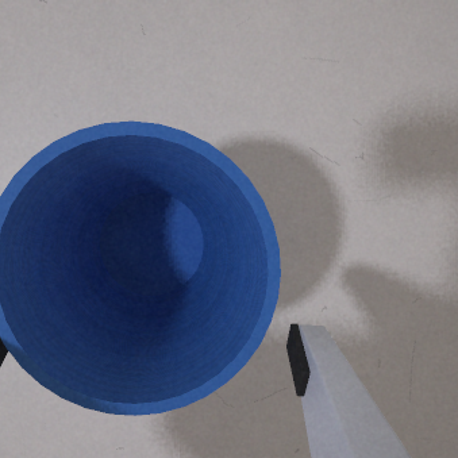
Of the surface at (69, 315) and the cup at (131, 268), which do my fingertips lie closer to?

Between the surface at (69, 315) and the cup at (131, 268), the end effector is closest to the surface at (69, 315).

Is the gripper going to be short of the surface at (139, 318) even after moving 0.08 m in the direction it points? (Y/N)

N

How far must I translate sideways so my jaws align with the surface at (139, 318)?

The arm's lateral step to align the jaws with the surface at (139, 318) is 0.009 m to the left.

